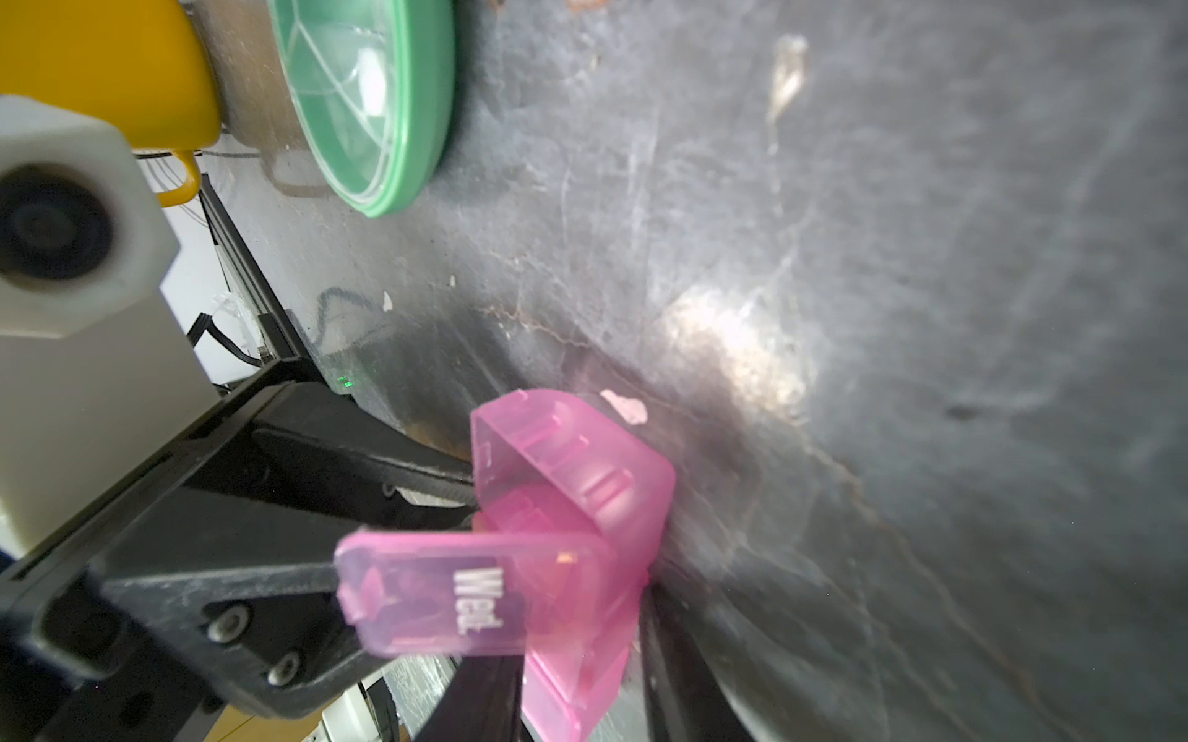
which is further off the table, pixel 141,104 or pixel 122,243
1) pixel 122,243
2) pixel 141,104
1)
